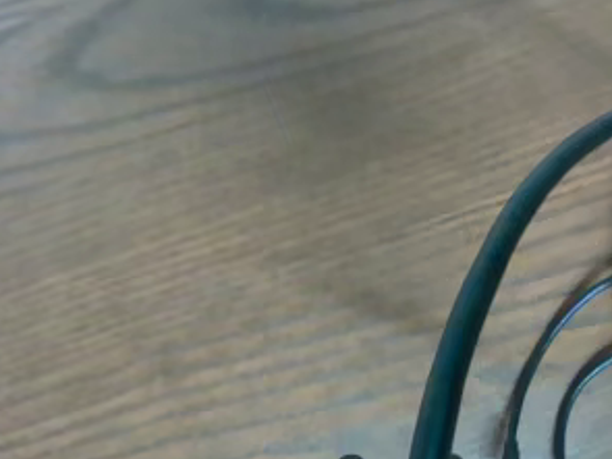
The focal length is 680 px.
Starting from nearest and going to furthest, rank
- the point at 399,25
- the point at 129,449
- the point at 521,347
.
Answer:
the point at 521,347, the point at 129,449, the point at 399,25

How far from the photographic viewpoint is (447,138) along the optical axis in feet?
1.17

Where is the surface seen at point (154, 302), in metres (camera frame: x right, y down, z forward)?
(-0.077, 0.038, 0.364)

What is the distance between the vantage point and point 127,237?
374mm

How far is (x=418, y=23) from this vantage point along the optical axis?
1.224ft

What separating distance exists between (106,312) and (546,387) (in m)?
0.23

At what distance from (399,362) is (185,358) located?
0.11m

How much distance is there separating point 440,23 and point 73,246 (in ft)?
0.76

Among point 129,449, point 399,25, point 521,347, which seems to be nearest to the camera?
point 521,347

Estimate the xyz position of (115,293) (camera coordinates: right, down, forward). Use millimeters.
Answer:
(-98, 34, 369)

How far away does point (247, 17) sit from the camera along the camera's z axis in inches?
15.36

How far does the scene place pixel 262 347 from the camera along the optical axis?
34.9 centimetres

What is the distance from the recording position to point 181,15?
0.40m

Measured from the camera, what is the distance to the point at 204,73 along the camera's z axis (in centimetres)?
38.7

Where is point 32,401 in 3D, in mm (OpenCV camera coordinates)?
(-138, 89, 364)

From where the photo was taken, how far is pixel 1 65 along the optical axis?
408 mm

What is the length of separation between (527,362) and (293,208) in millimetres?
145

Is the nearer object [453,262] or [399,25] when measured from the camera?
[453,262]

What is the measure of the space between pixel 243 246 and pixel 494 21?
0.18 meters

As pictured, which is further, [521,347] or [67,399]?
[67,399]

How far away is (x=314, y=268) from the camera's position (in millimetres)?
354

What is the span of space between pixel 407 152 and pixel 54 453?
9.33 inches

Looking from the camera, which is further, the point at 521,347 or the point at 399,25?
the point at 399,25
